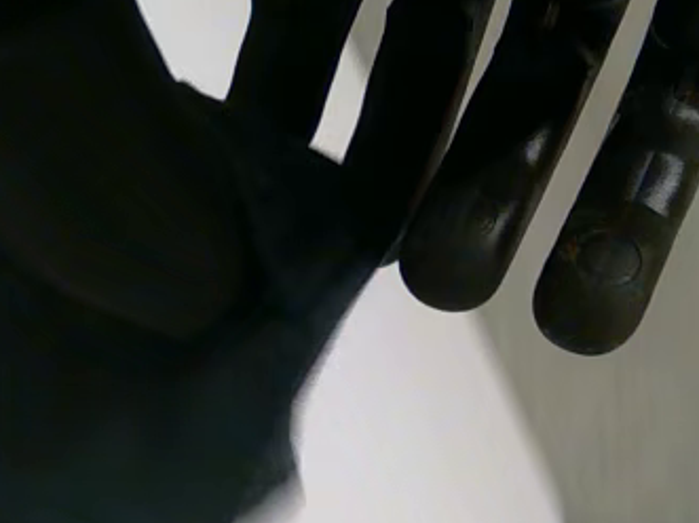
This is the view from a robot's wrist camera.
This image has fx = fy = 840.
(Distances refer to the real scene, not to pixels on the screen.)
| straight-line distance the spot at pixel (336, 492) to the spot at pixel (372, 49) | 39.7 centimeters |
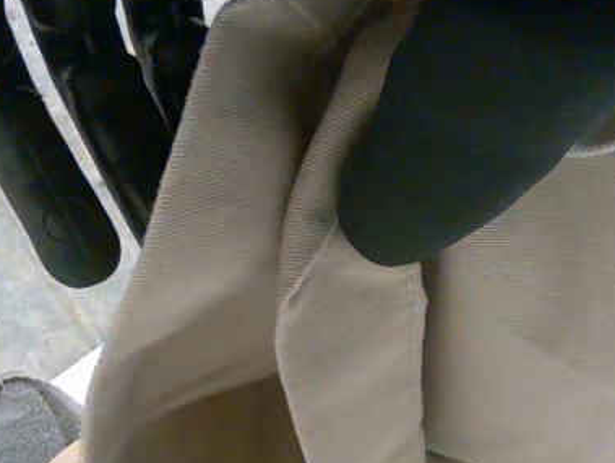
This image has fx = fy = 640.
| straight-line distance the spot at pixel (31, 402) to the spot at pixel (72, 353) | 30.4 centimeters |
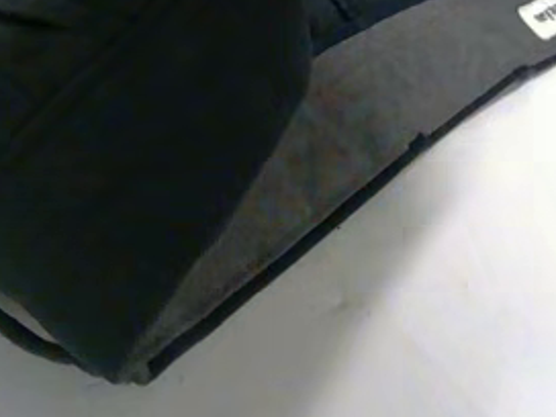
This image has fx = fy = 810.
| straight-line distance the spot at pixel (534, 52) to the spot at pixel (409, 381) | 15.3 centimeters |
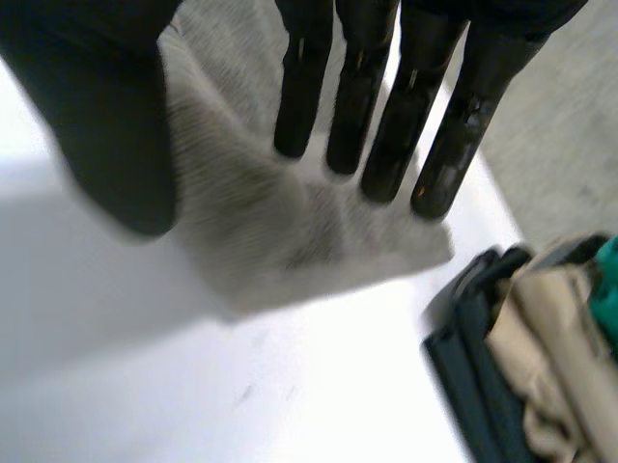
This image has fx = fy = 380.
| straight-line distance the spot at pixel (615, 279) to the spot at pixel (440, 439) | 14.5 centimeters |
